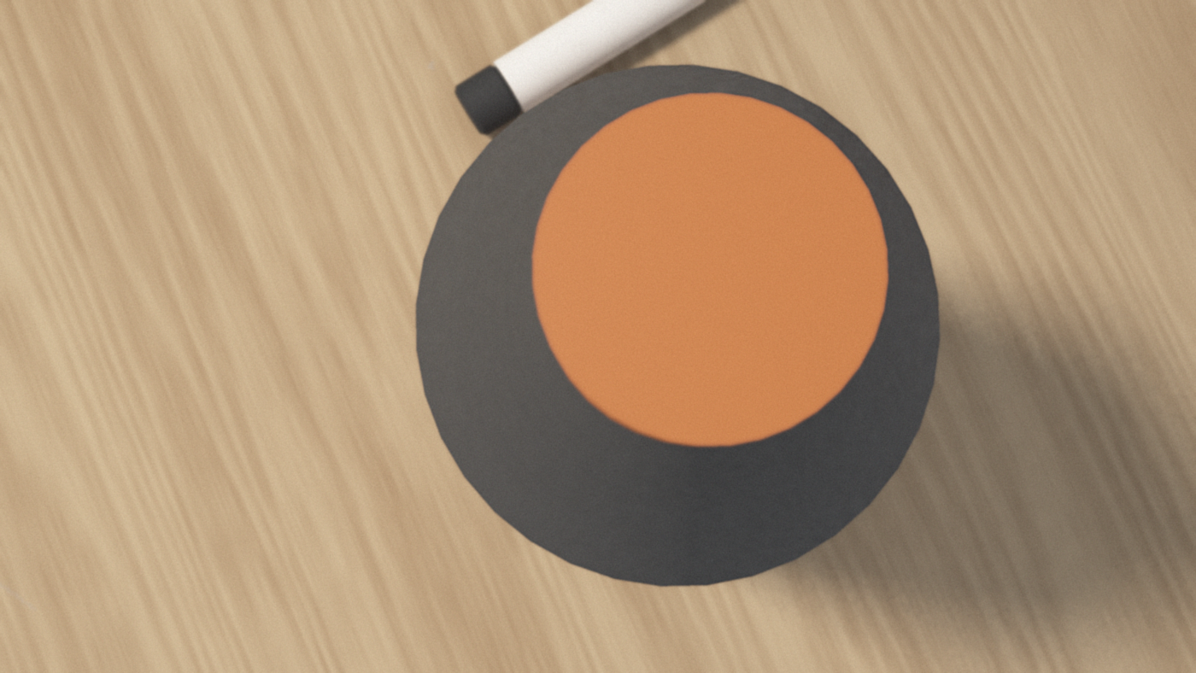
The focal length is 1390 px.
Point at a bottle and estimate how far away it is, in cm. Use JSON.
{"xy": [677, 325], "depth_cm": 11.7}
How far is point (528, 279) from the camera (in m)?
0.142
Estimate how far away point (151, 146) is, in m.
0.290
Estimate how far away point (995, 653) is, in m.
0.281
